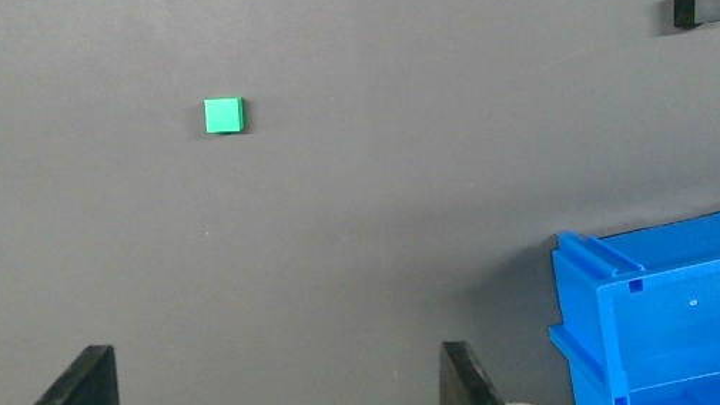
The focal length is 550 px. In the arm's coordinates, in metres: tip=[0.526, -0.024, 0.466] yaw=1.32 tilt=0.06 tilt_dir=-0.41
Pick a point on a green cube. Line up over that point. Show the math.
Green cube: at (227, 109)
Going straight down, the gripper lands at: (310, 165)
Offset right in the picture ≈ -0.086 m
Offset up in the picture ≈ 0.066 m
Picture right, in the arm's axes = (cos(yaw), sin(yaw)) = (cos(1.32), sin(1.32)) = (0.248, 0.969)
Picture up, in the arm's axes = (-sin(yaw), cos(yaw)) = (-0.969, 0.248)
Move = offset right * picture right + offset up * picture up = -0.086 * (0.248, 0.969) + 0.066 * (-0.969, 0.248) = (-0.085, -0.067) m
Target = tip + move = (0.526, -0.024) + (-0.085, -0.067) = (0.441, -0.091) m
Distance to move = sqrt((-0.085)^2 + (-0.067)^2) = 0.108 m
Lined up before the move (within 0.02 m)? 0.108 >= 0.02, so no
